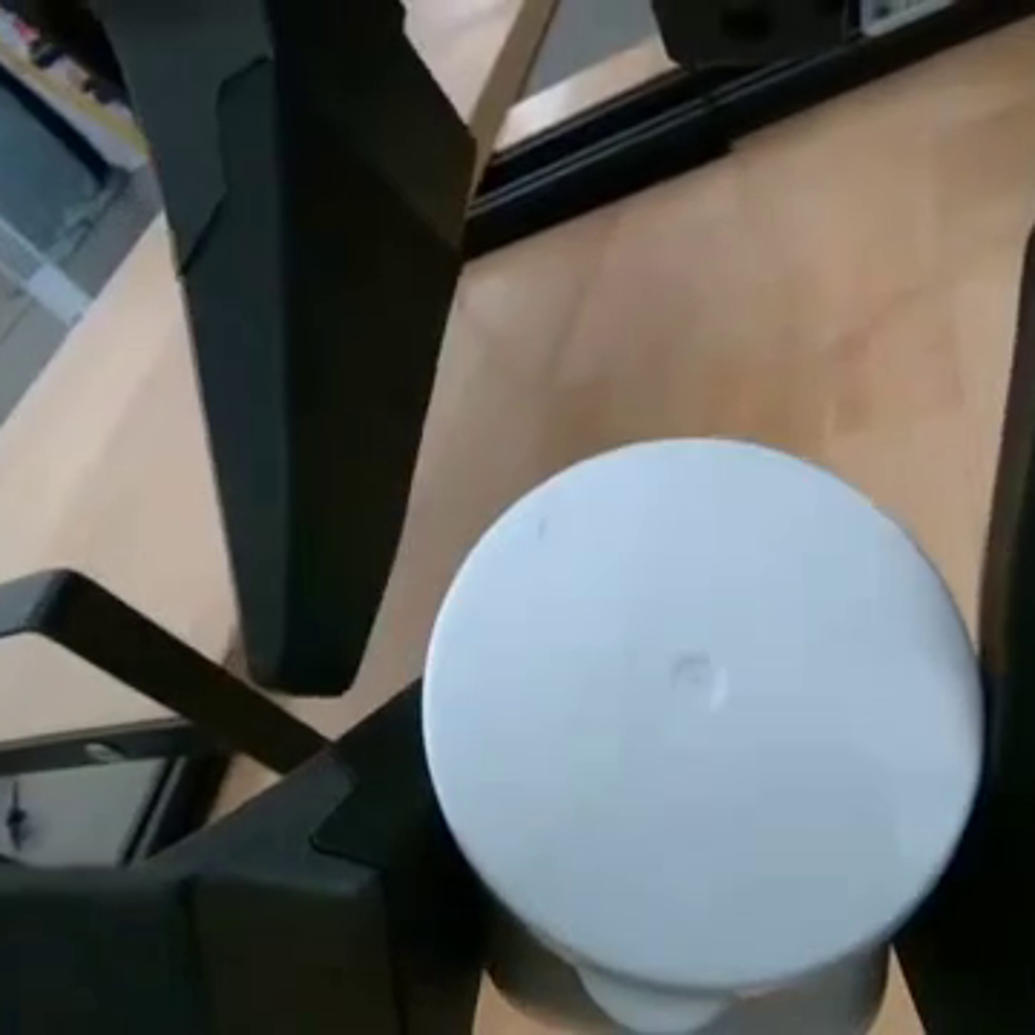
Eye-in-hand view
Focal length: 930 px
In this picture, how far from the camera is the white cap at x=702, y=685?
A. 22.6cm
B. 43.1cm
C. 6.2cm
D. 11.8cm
C
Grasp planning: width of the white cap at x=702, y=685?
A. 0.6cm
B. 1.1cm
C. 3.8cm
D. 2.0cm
C
